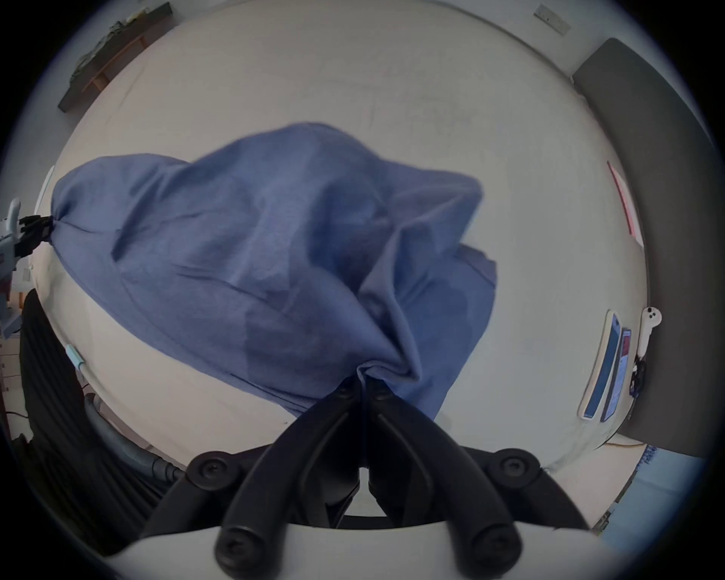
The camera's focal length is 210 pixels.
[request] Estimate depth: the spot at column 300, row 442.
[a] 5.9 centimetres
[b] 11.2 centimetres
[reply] a
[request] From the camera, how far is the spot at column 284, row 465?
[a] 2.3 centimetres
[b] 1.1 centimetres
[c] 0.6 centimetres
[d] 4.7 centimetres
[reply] d
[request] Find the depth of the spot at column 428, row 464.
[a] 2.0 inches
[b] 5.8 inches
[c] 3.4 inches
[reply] a
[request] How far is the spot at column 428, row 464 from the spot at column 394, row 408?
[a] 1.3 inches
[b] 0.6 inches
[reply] a
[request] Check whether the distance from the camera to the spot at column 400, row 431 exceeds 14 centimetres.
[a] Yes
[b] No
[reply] b
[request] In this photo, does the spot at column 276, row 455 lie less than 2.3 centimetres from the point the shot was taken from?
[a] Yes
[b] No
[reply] b
